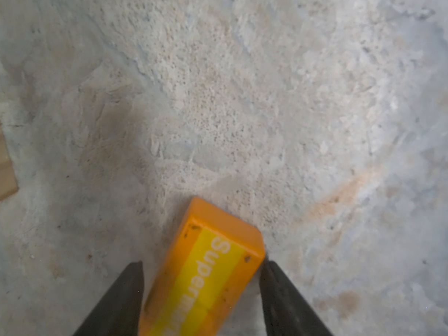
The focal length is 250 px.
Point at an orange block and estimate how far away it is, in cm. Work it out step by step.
Location: (218, 251)
Endpoints: (163, 264), (237, 299)
Span in pixels = √((237 - 163)² + (299 - 264)²) = 82 px
True span ≈ 2.8 cm
Depth = focal length × true span / span in pixels = 250 × 2.8 / 82 = 8.5 cm
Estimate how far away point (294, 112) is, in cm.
8.4
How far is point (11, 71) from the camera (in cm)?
9.5
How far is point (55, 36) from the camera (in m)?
0.090
